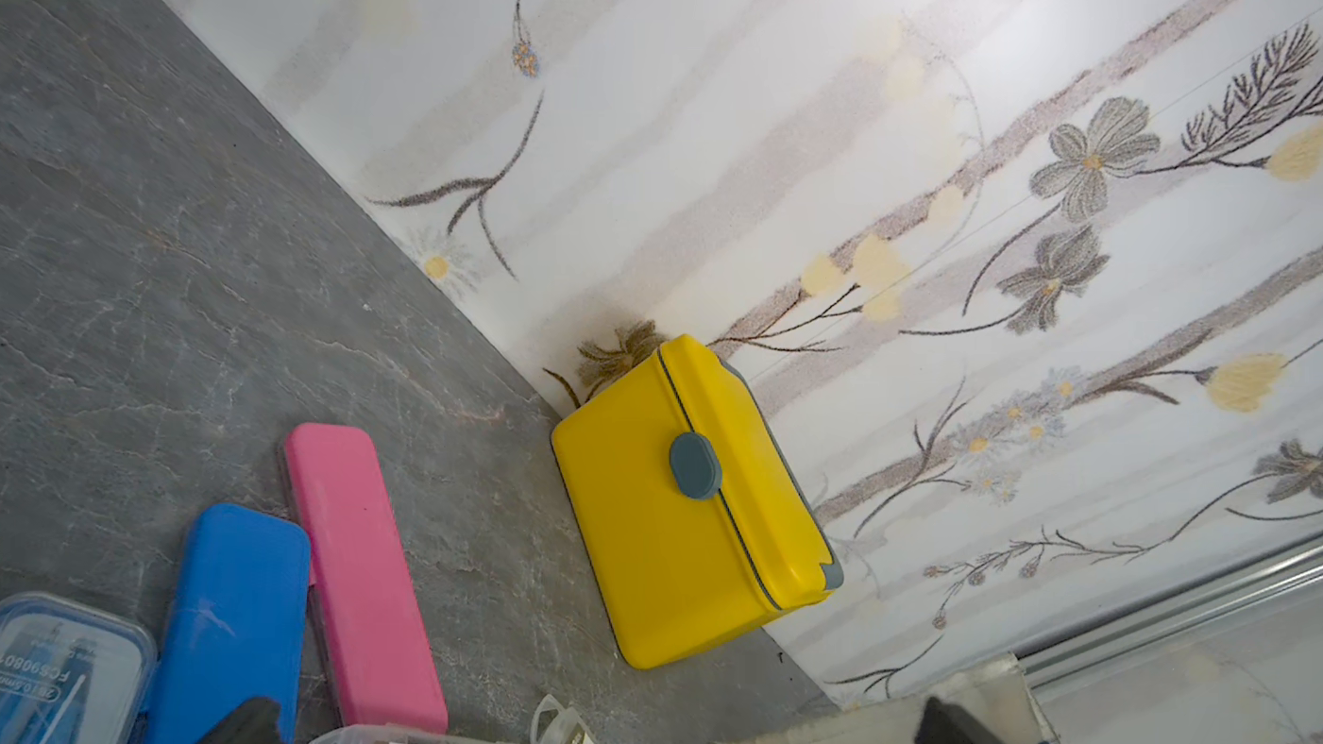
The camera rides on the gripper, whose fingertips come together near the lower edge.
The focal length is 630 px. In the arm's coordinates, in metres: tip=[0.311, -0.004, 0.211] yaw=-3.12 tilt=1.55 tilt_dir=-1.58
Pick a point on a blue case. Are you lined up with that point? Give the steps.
Blue case: at (235, 631)
Going straight down, the gripper lands: below the image
Offset right in the image ~ 0.001 m
Offset up in the image ~ 0.107 m
Image right, in the arm's axes = (cos(yaw), sin(yaw)) = (cos(-3.12), sin(-3.12)) = (-1.000, -0.022)
Image up, in the arm's axes = (-sin(yaw), cos(yaw)) = (0.022, -1.000)
Move = offset right * image right + offset up * image up = 0.001 * (-1.000, -0.022) + 0.107 * (0.022, -1.000) = (0.001, -0.107) m
New position = tip + move = (0.311, -0.004) + (0.001, -0.107) = (0.312, -0.111) m
Distance to move = sqrt(0.001**2 + (-0.107)**2) = 0.107 m
Lined up (within 0.02 m)? 0.107 >= 0.02, so no
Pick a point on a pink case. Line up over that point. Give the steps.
Pink case: at (386, 683)
Going straight down, the gripper lands: below the image
Offset right in the image ~ 0.072 m
Offset up in the image ~ 0.125 m
Image right, in the arm's axes = (cos(yaw), sin(yaw)) = (cos(-3.12), sin(-3.12)) = (-1.000, -0.022)
Image up, in the arm's axes = (-sin(yaw), cos(yaw)) = (0.022, -1.000)
Move = offset right * image right + offset up * image up = 0.072 * (-1.000, -0.022) + 0.125 * (0.022, -1.000) = (-0.069, -0.127) m
New position = tip + move = (0.311, -0.004) + (-0.069, -0.127) = (0.242, -0.131) m
Distance to move = sqrt((-0.069)**2 + (-0.127)**2) = 0.145 m
Lined up already (within 0.02 m)? 0.145 >= 0.02, so no
